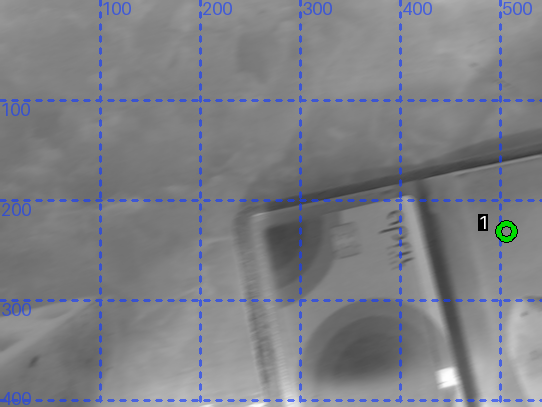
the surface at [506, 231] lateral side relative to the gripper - Right.
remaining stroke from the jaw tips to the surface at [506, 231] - 4.4 centimetres.
